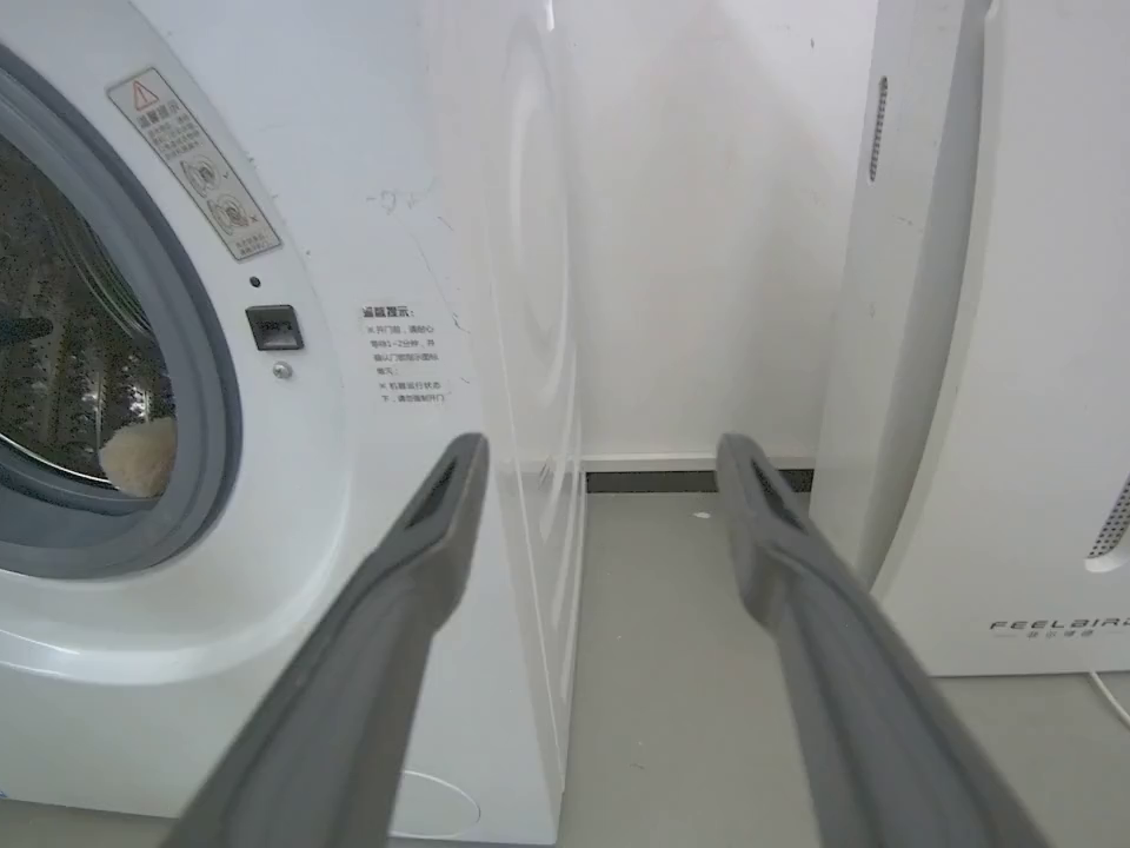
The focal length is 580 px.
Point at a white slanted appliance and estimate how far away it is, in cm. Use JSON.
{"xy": [1082, 455], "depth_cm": 43.8}
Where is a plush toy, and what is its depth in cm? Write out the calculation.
Location: (140, 445)
Edge pixels: (137, 423), (137, 496)
Size in pixels = 496 − 423 = 73 px
True size ≈ 5.2 cm
Distance from the camera = focal length × true size / size in pixels = 580 × 5.2 / 73 = 41.3 cm
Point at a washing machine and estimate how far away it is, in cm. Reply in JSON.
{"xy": [234, 184], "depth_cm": 24.2}
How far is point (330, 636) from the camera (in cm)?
7.1
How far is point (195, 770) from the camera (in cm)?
45.2
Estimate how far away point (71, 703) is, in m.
0.413
